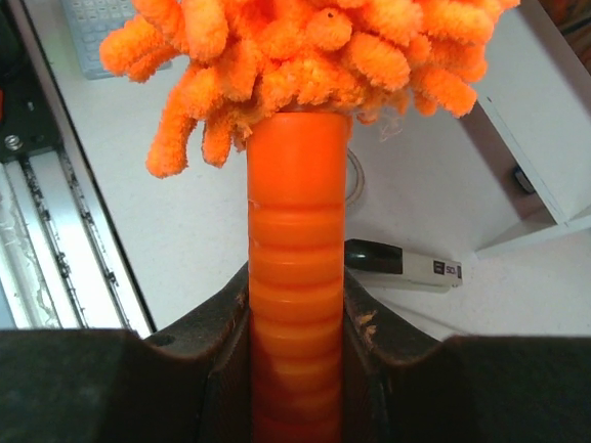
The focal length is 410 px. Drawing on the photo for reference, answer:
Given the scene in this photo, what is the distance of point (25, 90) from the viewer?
1.202ft

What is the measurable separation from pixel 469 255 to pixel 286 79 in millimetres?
432

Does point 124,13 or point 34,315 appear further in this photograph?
point 124,13

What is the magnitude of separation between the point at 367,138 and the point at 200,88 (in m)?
0.406

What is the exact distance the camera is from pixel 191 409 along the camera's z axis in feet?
0.167

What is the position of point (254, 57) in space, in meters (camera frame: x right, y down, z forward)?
(-0.008, -0.030, 0.075)

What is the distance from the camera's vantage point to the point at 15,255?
1.088ft

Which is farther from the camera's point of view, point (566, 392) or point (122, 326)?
point (122, 326)

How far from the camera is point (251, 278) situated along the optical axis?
0.096 metres

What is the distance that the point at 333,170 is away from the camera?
3.48 inches

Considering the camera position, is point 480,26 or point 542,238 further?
point 542,238

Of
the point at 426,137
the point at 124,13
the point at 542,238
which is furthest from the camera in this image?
the point at 426,137

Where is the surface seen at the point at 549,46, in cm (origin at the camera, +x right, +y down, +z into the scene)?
(26.2, -18.1, 40.9)

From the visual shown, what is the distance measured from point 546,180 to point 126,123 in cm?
39.3

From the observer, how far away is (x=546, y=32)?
0.414 m

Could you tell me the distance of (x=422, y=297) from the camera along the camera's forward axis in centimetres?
42.2

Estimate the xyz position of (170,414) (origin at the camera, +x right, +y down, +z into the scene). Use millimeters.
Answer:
(-14, 21, 44)

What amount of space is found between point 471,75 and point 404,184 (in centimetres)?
38.2

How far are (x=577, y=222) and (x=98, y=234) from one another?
1.359ft

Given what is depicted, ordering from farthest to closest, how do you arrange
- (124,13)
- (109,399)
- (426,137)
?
(426,137) → (124,13) → (109,399)

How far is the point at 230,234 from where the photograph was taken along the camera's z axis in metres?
0.388

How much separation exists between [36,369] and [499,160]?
56.2 cm

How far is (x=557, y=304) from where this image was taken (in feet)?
1.535
